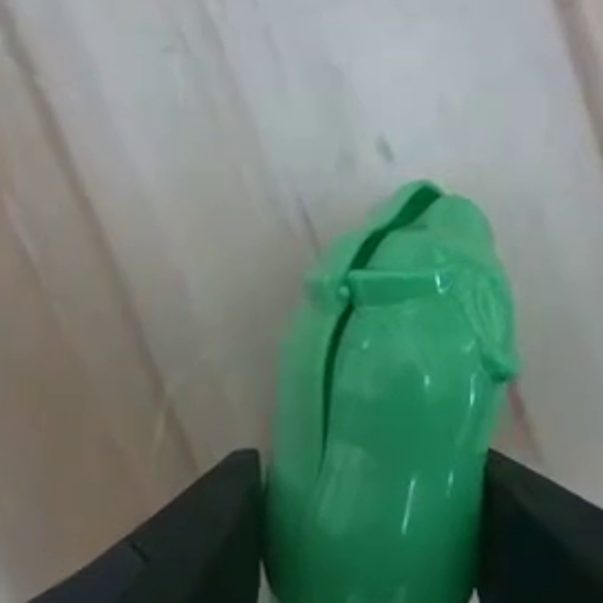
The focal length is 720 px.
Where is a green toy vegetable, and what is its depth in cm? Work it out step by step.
Position in the image: (387, 449)
Endpoints: (269, 453), (482, 480)
Span in pixels = sqrt((482 - 269)^2 + (480 - 453)^2) = 215 px
Real span ≈ 2.6 cm
Depth = focal length * real span / span in pixels = 720 * 2.6 / 215 = 8.7 cm
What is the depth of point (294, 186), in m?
0.109
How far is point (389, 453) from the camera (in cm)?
8.2
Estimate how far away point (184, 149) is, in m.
0.107
